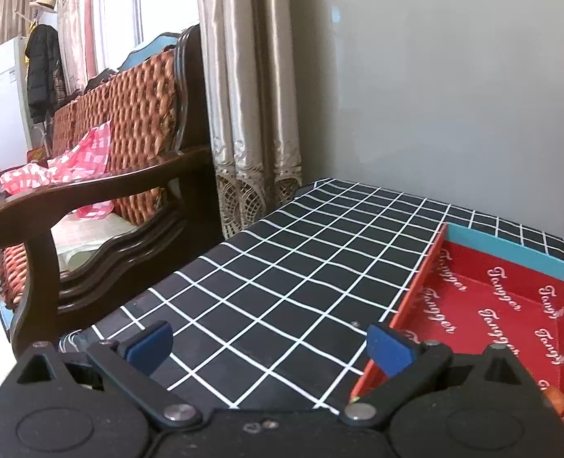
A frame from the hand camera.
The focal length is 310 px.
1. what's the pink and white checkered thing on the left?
it looks like a piece of checkered cloth draped over the seat.
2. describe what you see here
a black surface with a white grid pattern sits against a plain grey wall, with a red and blue tray printed with white writing on the right. on the left there's a dark wooden sofa with a brown tufted back, next to long patterned curtains. the gripper's two blue-tipped fingers show at the bottom.
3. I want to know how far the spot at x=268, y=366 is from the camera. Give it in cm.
21.7 cm
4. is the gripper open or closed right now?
it's open
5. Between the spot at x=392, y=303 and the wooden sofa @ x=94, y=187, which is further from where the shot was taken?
The wooden sofa @ x=94, y=187
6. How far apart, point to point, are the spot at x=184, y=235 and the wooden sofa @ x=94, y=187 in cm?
26.4 cm
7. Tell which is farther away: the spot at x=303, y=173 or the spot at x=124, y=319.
The spot at x=303, y=173
